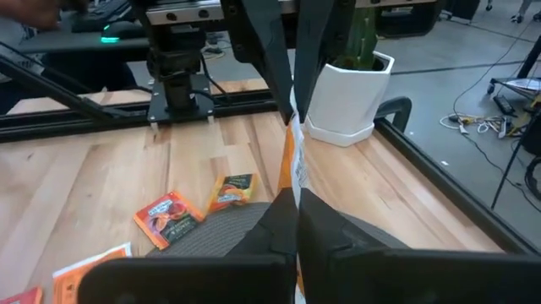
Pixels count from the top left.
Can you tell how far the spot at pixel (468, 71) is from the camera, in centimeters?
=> 313.1 cm or so.
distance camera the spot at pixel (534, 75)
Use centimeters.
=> Depth: 262.0 cm.
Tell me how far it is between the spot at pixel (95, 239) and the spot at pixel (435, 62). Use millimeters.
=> It comes to 3994 mm.
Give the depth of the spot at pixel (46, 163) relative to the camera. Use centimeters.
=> It's roughly 43.8 cm from the lens.
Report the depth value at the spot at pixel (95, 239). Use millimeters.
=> Estimated at 326 mm.
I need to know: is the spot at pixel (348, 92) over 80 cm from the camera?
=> No
